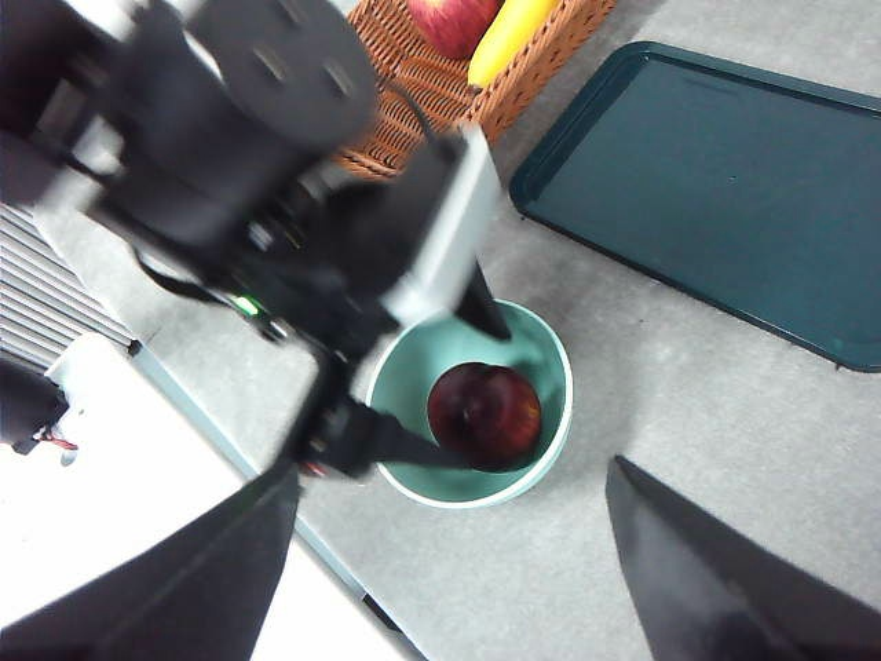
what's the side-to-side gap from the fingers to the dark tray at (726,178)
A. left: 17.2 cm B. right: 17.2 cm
B
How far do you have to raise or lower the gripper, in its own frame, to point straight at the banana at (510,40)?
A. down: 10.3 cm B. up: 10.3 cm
B
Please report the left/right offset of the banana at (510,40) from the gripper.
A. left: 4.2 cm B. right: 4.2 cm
B
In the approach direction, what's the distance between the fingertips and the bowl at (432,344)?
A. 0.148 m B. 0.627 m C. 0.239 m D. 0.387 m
C
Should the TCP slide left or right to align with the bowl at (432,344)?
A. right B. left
B
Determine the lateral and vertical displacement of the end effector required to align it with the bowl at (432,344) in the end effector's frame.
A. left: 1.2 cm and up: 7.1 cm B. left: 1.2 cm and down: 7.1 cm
B
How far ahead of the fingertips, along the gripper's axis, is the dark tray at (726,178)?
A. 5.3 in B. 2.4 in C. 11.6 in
C
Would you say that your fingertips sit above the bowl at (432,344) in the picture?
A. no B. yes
A
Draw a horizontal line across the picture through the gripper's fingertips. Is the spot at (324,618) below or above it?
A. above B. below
B
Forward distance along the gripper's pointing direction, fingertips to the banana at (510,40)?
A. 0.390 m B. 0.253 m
A
